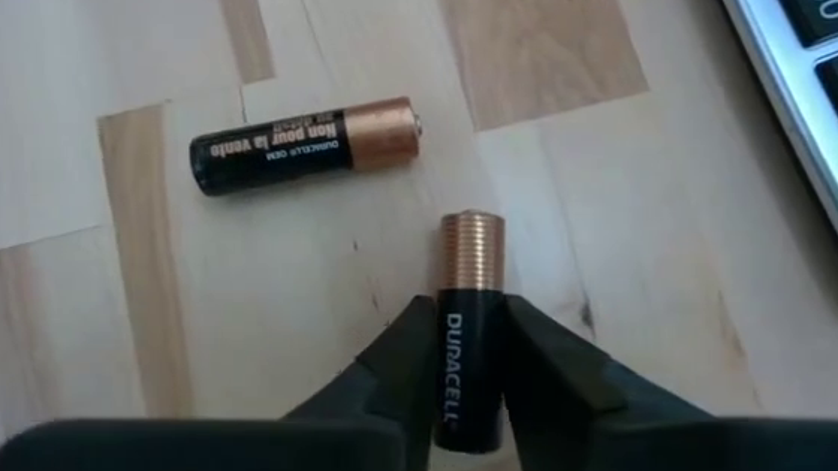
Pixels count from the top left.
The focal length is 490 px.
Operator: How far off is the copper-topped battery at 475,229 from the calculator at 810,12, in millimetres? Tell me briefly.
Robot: 80 mm
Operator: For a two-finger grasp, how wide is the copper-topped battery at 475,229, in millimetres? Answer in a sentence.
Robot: I'd say 10 mm.
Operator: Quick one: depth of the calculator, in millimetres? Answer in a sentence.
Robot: The camera is 93 mm from the calculator.
